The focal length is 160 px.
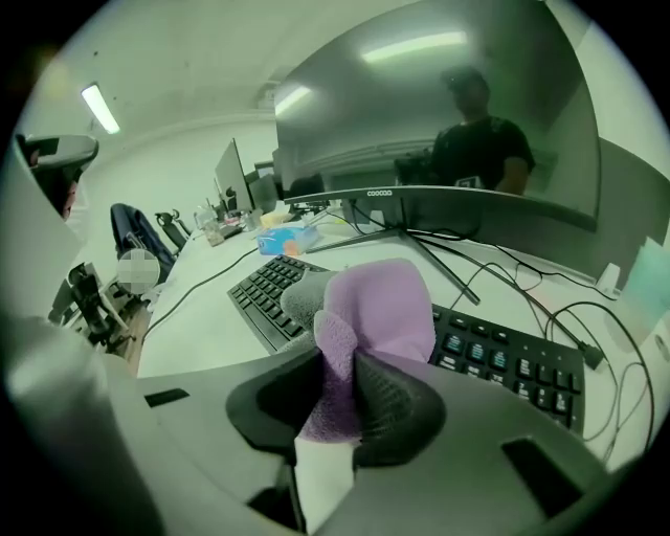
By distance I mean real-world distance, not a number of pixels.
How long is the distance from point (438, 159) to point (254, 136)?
503.4 cm

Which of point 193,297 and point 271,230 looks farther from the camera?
point 271,230

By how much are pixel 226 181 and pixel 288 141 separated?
831 mm

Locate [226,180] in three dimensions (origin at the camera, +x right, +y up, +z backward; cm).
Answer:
(-73.9, 59.4, -83.3)

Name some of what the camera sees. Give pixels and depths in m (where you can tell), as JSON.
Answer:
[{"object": "black keyboard", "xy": [503, 361]}, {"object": "white worktop", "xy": [209, 315], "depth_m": 0.220}]

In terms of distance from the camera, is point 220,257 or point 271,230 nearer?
point 271,230

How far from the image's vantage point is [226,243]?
25.96 inches

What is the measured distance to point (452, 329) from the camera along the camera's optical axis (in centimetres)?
12.8

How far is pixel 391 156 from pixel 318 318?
247mm

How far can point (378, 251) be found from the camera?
0.31m

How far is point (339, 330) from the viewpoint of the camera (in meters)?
0.10

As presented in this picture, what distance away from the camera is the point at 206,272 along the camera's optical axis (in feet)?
1.29

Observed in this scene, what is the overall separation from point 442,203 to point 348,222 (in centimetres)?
29.0

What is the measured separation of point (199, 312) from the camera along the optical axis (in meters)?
0.23

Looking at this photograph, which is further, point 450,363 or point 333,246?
point 333,246

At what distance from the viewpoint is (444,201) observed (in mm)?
281

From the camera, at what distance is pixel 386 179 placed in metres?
0.22

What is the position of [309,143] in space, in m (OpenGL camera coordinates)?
(-0.066, 0.281, -0.293)
